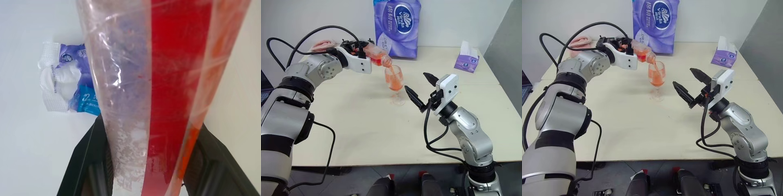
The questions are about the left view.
Input: What's the as-the-crow-flies distance from the spot at pixel column 220, row 143 to the spot at pixel column 151, row 159 in cm? Round it.
Output: 3 cm
Input: What's the as-the-crow-flies distance from the spot at pixel column 136, row 122 to the spot at pixel column 226, row 155 in cm? Round it.
Output: 4 cm
Input: What's the as-the-crow-flies distance from the spot at pixel column 225, row 159 to the spot at pixel column 126, row 120 in cm? Round it.
Output: 4 cm
Input: is the camera less than 10 cm away from the spot at pixel column 151, row 159
True or false?
Output: true
